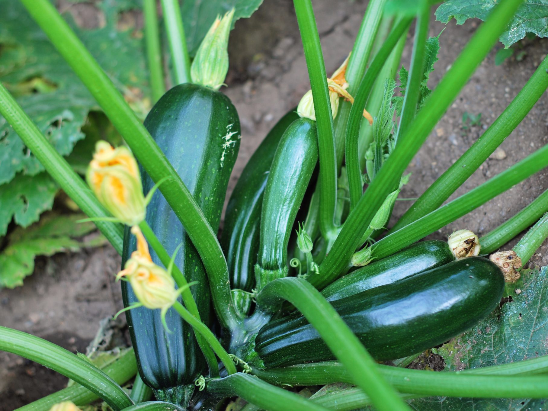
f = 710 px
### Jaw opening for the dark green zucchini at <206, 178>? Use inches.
3 inches.

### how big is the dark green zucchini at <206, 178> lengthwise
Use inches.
9 inches.

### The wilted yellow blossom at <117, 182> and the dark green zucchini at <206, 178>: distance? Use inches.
7 inches.

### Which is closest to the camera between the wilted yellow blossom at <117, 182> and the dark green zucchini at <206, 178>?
The wilted yellow blossom.

